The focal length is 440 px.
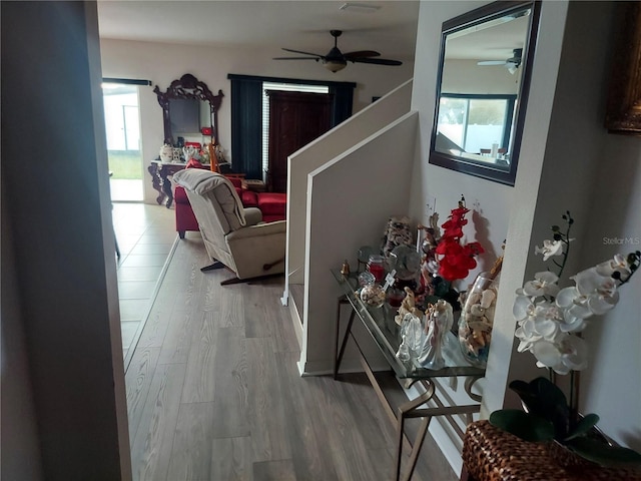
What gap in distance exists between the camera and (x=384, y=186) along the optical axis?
7.98 ft

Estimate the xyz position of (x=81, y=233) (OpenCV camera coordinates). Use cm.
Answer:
(-61, -2, 112)

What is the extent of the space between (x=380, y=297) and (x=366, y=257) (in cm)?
42

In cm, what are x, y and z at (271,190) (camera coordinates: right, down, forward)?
(-74, -75, 666)

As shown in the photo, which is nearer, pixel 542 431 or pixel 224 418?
pixel 542 431

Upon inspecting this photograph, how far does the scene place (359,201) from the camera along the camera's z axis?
2412 mm

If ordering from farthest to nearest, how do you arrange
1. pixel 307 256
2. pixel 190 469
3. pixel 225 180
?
pixel 225 180
pixel 307 256
pixel 190 469

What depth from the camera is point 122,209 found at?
21.0 ft

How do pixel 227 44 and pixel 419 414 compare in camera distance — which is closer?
pixel 419 414

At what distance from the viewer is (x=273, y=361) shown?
2695mm

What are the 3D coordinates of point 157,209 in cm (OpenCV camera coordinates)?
(-241, -45, 650)

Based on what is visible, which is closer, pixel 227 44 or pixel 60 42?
pixel 60 42

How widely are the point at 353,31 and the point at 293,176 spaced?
233cm

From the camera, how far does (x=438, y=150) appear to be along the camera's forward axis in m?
2.14

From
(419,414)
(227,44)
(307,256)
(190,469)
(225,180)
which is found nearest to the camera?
(419,414)

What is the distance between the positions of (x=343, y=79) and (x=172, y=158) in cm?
284

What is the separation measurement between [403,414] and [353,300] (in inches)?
30.1

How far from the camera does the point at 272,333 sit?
305 cm

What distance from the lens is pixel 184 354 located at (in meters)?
2.72

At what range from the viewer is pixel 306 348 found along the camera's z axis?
8.34 ft

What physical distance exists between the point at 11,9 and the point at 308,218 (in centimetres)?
158

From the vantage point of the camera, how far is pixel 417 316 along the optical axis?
1.66 meters

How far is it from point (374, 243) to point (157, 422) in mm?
1437
